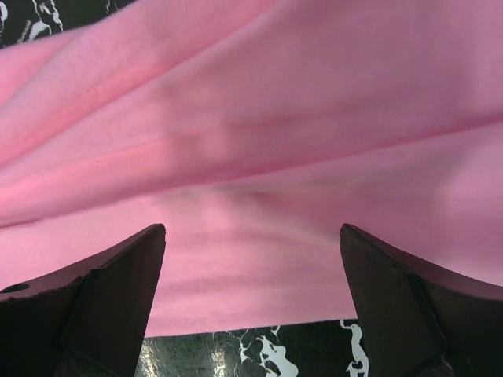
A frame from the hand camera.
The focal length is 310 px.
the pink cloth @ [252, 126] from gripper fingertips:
6 cm.
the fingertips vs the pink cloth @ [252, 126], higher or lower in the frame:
Lower.
